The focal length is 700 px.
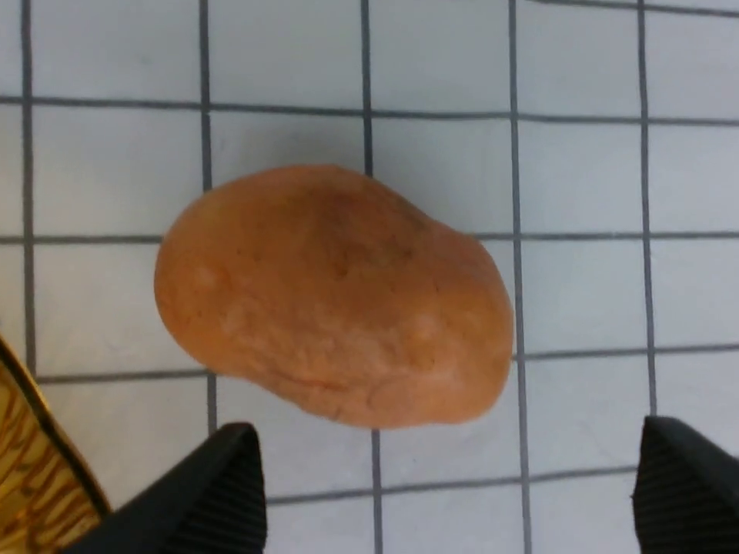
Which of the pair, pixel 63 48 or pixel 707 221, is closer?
pixel 63 48

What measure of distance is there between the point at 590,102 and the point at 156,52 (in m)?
0.13

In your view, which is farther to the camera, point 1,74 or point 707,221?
point 707,221

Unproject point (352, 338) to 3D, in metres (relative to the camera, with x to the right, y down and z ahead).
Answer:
(-0.004, 0.014, 0.157)

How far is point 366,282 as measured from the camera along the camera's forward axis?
159mm

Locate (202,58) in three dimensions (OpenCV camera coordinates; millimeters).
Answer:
(-47, -62, 206)

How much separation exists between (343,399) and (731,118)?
0.547ft

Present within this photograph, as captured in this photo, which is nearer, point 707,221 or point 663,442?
point 663,442

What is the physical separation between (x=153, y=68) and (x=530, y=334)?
0.447 feet

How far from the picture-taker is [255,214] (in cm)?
16.3

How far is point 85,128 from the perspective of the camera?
20.1 centimetres

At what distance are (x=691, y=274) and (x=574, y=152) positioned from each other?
0.189 feet

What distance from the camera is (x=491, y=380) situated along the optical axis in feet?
0.57

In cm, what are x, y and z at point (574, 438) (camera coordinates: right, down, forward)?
(6.6, 5.2, 22.0)

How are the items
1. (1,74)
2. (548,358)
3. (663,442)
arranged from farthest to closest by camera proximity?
(548,358) > (1,74) > (663,442)

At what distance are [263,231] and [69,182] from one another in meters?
0.07

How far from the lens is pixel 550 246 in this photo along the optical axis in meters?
0.22

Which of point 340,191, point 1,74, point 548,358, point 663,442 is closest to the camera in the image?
point 663,442

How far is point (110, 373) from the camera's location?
0.20 meters

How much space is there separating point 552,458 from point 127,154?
0.515ft

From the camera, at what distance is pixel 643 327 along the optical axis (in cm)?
22.4

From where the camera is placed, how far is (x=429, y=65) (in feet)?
0.71

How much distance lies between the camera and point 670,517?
0.328 feet
